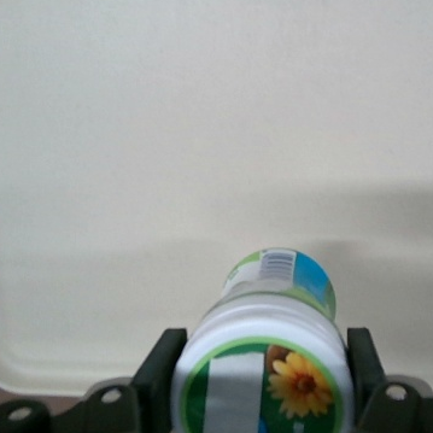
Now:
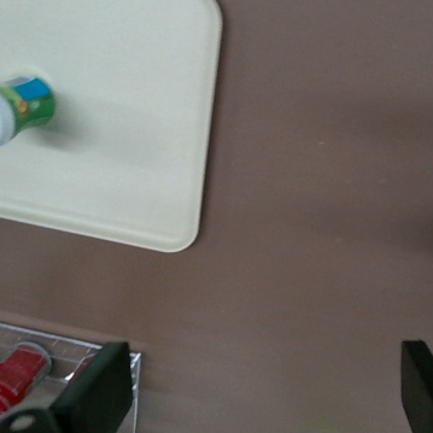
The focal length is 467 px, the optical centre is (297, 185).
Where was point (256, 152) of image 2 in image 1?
out of view
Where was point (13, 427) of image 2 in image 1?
on the gripper
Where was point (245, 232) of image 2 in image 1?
out of view
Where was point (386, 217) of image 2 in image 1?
out of view
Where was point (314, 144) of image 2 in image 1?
out of view
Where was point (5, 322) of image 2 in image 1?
out of view
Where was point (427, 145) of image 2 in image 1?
out of view
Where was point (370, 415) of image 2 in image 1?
out of view
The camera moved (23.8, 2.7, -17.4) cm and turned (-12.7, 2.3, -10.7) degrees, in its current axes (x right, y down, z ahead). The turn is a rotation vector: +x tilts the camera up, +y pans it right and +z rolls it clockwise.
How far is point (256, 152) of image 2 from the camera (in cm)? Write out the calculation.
Same point in image 1: out of view, so can't triangulate
Depth by eye: about 45.2 cm
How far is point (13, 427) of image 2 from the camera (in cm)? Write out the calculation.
Same point in image 1: it moves with the camera, so can't triangulate
Depth by eye: about 9.4 cm
